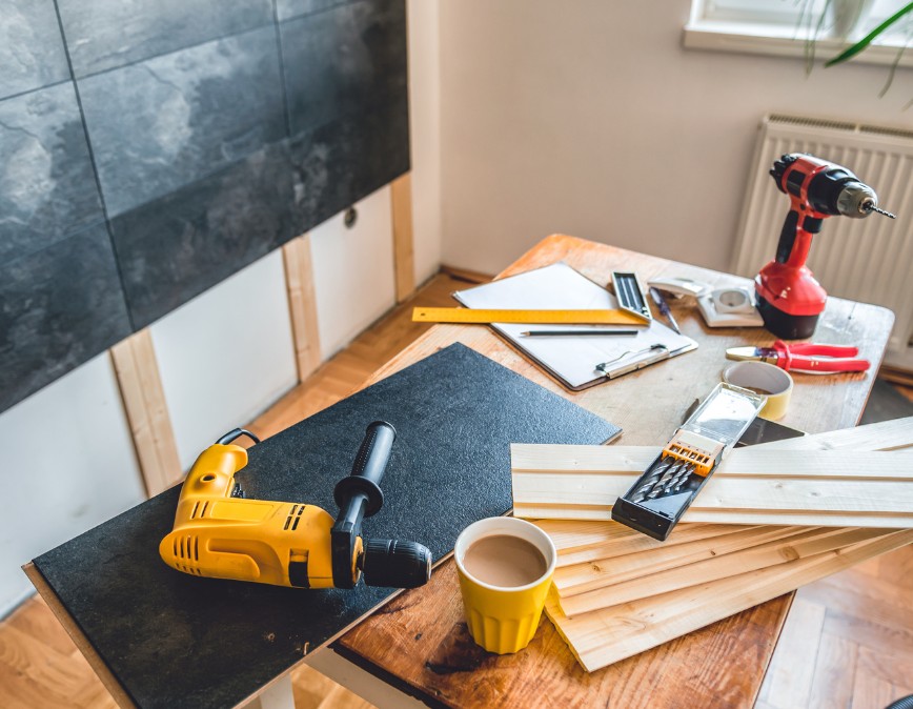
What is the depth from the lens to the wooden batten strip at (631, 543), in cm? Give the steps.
Edge pixels: (552, 536), (756, 527)
Physical size parallel to the image plane ≈ 24.5 cm
Size in pixels = √((756 − 552)² + (536 − 527)²) = 204 px
Focal length ≈ 780 px
Depth = focal length × physical size / size in pixels = 780 × 24.5 / 204 = 93.7 cm
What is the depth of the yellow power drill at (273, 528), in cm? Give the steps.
Edge pixels: (158, 552), (430, 552)
Physical size parallel to the image plane ≈ 29.7 cm
Size in pixels = 430 − 158 = 272 px
Depth = focal length × physical size / size in pixels = 780 × 29.7 / 272 = 85.2 cm
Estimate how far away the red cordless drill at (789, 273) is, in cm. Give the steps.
Edge pixels: (865, 183), (764, 327)
Physical size parallel to the image plane ≈ 30.8 cm
Size in pixels = √((865 − 764)² + (327 − 183)²) = 176 px
Depth = focal length × physical size / size in pixels = 780 × 30.8 / 176 = 136.5 cm
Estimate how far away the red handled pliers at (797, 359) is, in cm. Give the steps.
Edge pixels: (725, 352), (869, 363)
Physical size parallel to the image plane ≈ 24.3 cm
Size in pixels = √((869 − 725)² + (363 − 352)²) = 144 px
Depth = focal length × physical size / size in pixels = 780 × 24.3 / 144 = 131.6 cm
